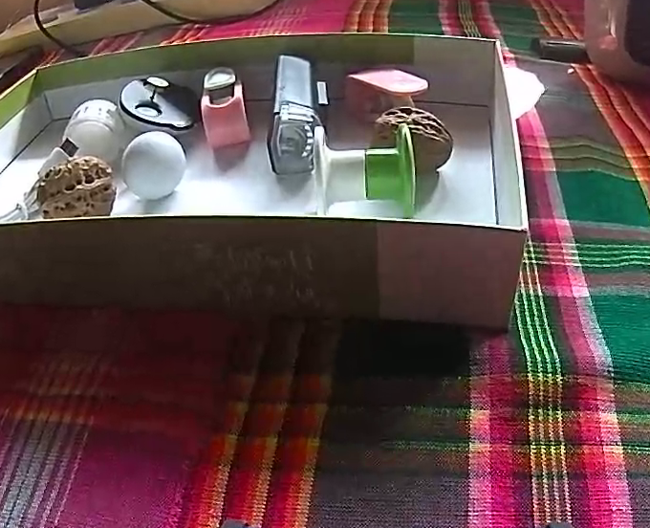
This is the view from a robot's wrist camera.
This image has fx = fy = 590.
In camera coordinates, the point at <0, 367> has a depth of 6.7 in.
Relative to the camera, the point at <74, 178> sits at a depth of 8.0 in.
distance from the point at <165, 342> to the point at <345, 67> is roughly 6.3 in
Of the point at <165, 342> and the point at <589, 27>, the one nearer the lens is the point at <165, 342>.
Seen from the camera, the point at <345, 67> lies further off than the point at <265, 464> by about 5.2 in.
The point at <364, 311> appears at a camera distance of 6.5 in.
